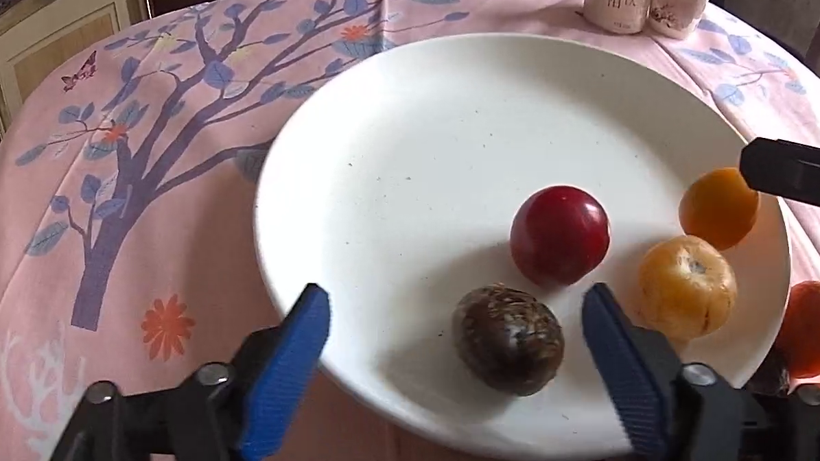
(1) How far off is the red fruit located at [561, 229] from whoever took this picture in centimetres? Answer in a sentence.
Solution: It's 15.4 centimetres away.
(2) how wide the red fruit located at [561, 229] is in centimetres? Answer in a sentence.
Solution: It measures about 4.0 centimetres.
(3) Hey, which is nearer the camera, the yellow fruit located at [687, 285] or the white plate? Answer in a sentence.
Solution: It's the yellow fruit.
